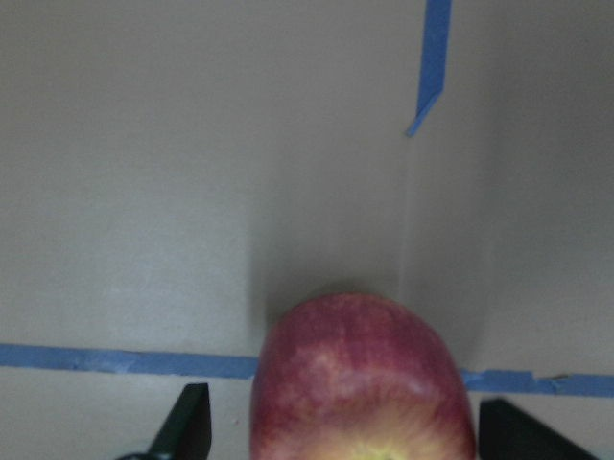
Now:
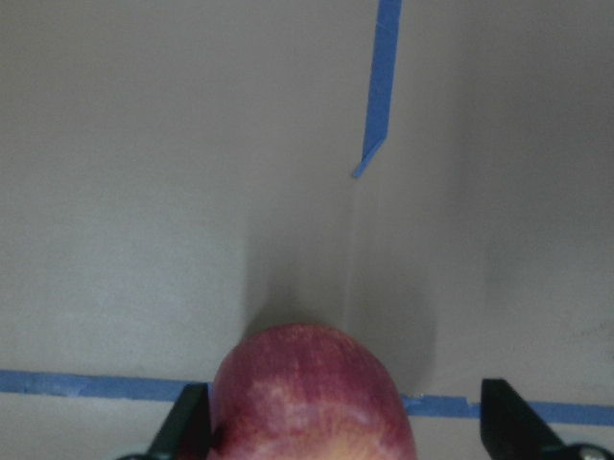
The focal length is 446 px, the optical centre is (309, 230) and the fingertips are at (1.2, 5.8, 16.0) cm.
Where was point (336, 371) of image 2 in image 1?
[385, 337]
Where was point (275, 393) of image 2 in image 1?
[320, 359]
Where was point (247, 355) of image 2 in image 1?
[291, 322]
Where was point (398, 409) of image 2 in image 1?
[454, 379]
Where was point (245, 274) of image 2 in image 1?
[294, 244]
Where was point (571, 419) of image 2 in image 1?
out of view
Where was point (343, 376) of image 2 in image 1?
[393, 343]
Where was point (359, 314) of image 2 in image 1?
[414, 282]
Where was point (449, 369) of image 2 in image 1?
[513, 341]
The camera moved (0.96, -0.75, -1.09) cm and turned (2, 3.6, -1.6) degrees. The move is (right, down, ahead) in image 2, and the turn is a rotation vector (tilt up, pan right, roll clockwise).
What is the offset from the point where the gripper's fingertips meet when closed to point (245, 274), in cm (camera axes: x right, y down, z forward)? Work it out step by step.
Match in image 1: (294, 244)
Lens distortion: small
Corrected for the turn = (294, 244) rotated by (-2, -3.6, 1.6) degrees = (265, 259)
Disparity in x = 265 - 245 = 20 px
Pixels from centre = 265 - 309 = -44 px
Depth = (focal length * move right - pixels from centre * move ahead) / disparity = (446 * 0.96 - (-44) * (-1.09)) / 20 = (428.16 - 47.96) / 20 = 380.2 / 20 = 19.0 cm
Right of the camera = (x - centre x) * depth / focal length = (245 - 309) * 19.0 / 446 = -2.7 cm
Down from the camera = (y - centre y) * depth / focal length = (274 - 230) * 19.0 / 446 = 1.9 cm
From the fingertips = (right, down, depth) - fingertips = (-2.7, 1.9, 19.0) - (1.2, 5.8, 16.0) = (-3.9, -3.9, 3.0) cm
Between the fingers? no
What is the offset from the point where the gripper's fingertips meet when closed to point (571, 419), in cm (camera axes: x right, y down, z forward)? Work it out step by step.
Match in image 1: out of view, so can't triangulate
Depth by eye: about 20.5 cm
Right of the camera = (x - centre x) * depth / focal length = (571 - 309) * 20.5 / 446 = 12.0 cm
Down from the camera = (y - centre y) * depth / focal length = (419 - 230) * 20.5 / 446 = 8.7 cm
From the fingertips = (right, down, depth) - fingertips = (12.0, 8.7, 20.5) - (1.2, 5.8, 16.0) = (10.8, 2.9, 4.5) cm
Between the fingers? no
